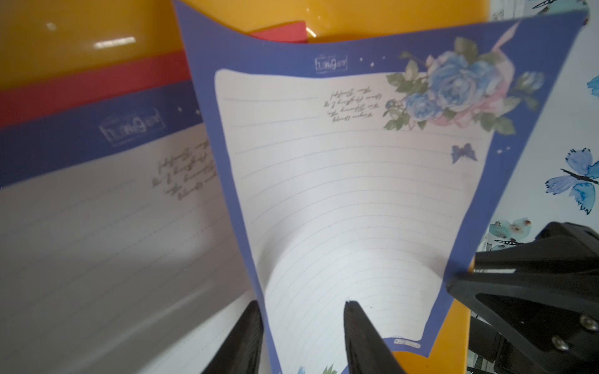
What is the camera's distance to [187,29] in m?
0.07

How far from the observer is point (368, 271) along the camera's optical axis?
149 millimetres

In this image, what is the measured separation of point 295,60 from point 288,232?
7.5 cm

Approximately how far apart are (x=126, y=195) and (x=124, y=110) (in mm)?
25

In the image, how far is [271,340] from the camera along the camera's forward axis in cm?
11.4

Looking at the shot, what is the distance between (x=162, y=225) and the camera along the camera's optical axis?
77 mm

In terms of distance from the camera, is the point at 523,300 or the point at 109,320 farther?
the point at 523,300

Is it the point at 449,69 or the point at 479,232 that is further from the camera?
the point at 479,232

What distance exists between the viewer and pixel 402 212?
0.13 meters

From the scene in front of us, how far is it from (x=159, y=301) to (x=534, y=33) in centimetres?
16.7

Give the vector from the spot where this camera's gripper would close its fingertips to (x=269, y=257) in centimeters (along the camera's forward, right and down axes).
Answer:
(1.0, -1.6, -1.9)

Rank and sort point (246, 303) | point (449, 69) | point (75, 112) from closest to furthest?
point (75, 112)
point (449, 69)
point (246, 303)

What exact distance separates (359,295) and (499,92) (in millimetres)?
137

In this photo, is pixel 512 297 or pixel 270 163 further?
pixel 512 297

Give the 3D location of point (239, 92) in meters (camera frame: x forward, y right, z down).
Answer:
(0.077, -0.023, -0.034)

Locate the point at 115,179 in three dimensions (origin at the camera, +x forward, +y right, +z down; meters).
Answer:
(0.065, -0.058, -0.003)

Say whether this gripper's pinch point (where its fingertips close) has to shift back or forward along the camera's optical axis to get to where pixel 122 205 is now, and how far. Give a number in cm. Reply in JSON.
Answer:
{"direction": "back", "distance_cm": 2.7}

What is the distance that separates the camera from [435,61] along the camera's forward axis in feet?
0.29

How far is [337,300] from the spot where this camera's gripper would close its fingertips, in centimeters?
6.3

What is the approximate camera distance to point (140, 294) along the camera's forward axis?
78 mm

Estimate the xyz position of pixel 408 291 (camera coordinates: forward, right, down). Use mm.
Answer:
(148, 75, 67)

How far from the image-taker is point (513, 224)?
61.3cm

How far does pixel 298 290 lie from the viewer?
0.407 ft

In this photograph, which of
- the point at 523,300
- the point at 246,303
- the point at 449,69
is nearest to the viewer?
the point at 449,69

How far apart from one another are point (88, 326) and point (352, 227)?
12.2 cm

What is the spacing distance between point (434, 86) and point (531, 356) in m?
0.15

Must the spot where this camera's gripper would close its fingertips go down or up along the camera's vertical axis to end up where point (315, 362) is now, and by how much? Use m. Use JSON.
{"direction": "down", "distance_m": 0.061}
